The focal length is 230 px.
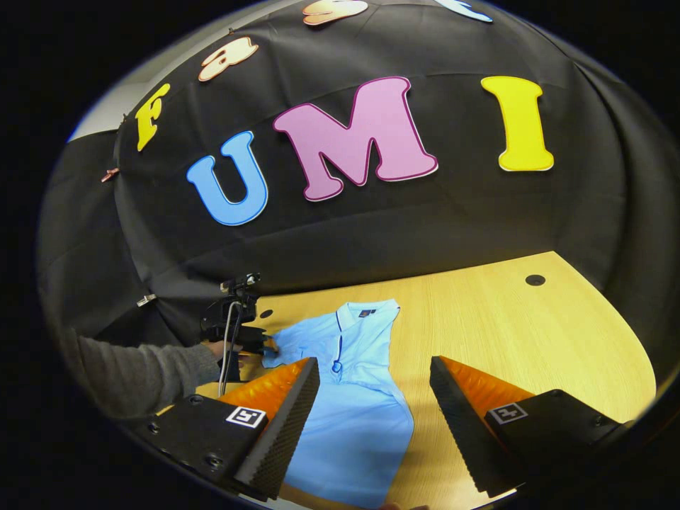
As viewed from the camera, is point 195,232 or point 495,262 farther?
point 195,232

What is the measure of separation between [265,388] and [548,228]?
0.724m

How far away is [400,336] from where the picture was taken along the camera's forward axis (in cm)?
43.1

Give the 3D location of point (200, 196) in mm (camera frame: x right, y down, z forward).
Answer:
(-454, -212, 613)

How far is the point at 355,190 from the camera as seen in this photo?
0.527 m

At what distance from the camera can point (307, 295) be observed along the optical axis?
75.8 centimetres

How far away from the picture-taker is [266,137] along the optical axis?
1.605 ft

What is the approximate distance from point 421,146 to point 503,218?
0.296 m

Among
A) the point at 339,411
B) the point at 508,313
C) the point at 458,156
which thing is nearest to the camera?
the point at 339,411

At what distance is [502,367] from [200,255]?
95.3 cm

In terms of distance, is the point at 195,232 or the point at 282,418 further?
the point at 195,232

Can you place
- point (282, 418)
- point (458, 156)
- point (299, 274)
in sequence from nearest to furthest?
point (282, 418) → point (458, 156) → point (299, 274)

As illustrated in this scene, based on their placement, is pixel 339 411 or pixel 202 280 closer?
pixel 339 411

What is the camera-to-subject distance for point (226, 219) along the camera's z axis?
2.105 feet

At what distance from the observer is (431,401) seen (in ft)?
0.851

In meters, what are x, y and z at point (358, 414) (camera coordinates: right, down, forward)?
(0.018, 0.289, 0.280)

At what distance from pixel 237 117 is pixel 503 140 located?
673 mm

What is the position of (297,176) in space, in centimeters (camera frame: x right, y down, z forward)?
(-11.2, -22.1, 53.6)

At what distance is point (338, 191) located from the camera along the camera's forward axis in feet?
1.759

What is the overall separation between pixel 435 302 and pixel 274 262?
0.502 metres

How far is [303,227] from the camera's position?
0.619 meters

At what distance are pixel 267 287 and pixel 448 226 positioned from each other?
2.098ft

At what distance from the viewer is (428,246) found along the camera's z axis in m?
0.573
